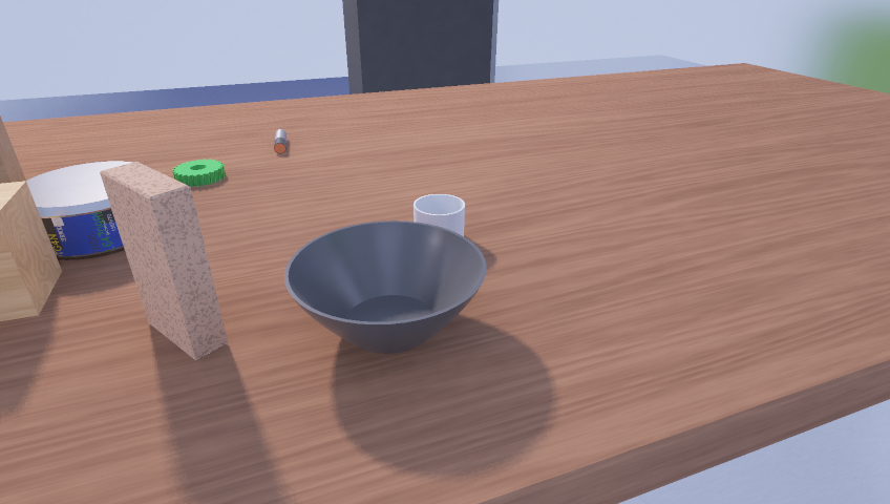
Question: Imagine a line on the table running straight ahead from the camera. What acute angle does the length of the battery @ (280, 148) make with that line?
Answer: approximately 14°

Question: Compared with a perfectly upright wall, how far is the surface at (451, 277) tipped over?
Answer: approximately 36°

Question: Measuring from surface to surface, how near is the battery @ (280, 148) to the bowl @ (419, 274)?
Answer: approximately 240 mm

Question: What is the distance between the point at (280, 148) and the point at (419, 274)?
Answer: approximately 268 mm

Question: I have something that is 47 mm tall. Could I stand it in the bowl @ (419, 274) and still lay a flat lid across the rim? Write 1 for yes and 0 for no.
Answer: 0

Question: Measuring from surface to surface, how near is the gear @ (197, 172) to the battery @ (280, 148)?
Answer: approximately 55 mm

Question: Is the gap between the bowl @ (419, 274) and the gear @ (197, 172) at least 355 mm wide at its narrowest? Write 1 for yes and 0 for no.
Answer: 0

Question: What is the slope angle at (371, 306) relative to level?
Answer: approximately 0°

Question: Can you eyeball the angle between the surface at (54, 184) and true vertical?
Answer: approximately 90°

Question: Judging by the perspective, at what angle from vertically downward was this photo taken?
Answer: approximately 61°

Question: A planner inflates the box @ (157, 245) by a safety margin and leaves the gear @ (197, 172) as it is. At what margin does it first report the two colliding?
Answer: approximately 176 mm

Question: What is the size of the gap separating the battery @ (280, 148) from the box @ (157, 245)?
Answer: approximately 245 mm

